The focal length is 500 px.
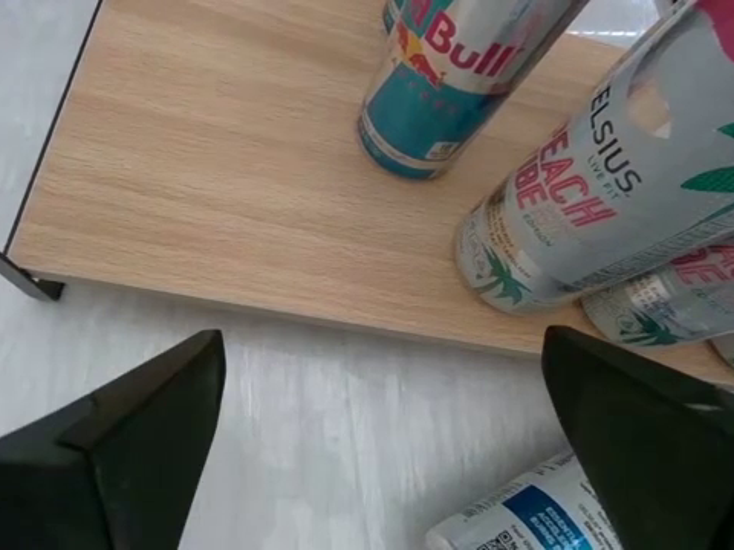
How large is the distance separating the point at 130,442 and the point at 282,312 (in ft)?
0.44

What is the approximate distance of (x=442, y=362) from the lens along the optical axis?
26.1 cm

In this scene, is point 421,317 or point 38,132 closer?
point 421,317

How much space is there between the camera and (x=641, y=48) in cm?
13.2

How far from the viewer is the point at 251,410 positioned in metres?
0.23

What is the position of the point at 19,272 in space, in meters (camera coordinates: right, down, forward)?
(-0.134, -0.001, 0.181)

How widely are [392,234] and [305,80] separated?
0.09 metres

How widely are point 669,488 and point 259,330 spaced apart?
19.1 centimetres

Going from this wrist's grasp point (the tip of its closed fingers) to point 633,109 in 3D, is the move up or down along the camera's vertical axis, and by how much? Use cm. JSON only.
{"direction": "up", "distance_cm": 6.0}

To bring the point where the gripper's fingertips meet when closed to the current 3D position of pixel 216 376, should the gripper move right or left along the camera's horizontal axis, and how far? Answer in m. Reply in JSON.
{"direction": "left", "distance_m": 0.033}

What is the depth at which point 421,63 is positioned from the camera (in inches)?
6.84

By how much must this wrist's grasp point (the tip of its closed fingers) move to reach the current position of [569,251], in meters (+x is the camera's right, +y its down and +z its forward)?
(0.063, -0.026, 0.058)

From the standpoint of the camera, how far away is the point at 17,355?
20.7cm

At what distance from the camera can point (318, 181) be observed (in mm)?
222

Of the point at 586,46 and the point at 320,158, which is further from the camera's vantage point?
the point at 586,46

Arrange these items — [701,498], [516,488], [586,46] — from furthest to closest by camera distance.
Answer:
[586,46], [516,488], [701,498]

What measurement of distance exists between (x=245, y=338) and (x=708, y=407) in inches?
7.77

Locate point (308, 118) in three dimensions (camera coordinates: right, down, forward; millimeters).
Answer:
(-28, -74, 231)

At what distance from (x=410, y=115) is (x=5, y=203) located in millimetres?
195

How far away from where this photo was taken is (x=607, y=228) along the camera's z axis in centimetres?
15.0

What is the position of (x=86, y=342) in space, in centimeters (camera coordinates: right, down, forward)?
(-12.8, 3.1, 21.6)

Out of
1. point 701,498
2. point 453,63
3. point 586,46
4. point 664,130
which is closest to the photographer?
point 701,498

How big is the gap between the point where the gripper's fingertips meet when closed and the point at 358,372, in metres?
0.14

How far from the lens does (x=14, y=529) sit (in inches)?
1.77

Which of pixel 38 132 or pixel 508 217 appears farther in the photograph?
pixel 38 132

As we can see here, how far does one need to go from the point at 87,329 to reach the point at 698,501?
0.748 feet

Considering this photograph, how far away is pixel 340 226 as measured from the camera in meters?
0.22
